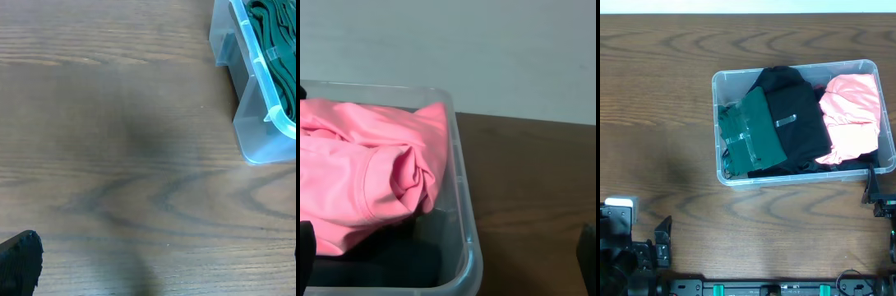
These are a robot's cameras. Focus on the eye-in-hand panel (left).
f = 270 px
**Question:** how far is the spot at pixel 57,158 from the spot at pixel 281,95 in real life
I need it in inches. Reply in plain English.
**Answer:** The distance of the spot at pixel 281,95 from the spot at pixel 57,158 is about 11.1 in.

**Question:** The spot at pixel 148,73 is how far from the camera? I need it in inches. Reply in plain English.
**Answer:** The spot at pixel 148,73 sits 16.3 in from the camera.

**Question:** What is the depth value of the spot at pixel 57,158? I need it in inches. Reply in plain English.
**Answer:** As far as I can tell, the spot at pixel 57,158 is 14.1 in from the camera.

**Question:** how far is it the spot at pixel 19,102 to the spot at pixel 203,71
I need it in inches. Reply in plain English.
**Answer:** The straight-line distance between the spot at pixel 19,102 and the spot at pixel 203,71 is 10.9 in.

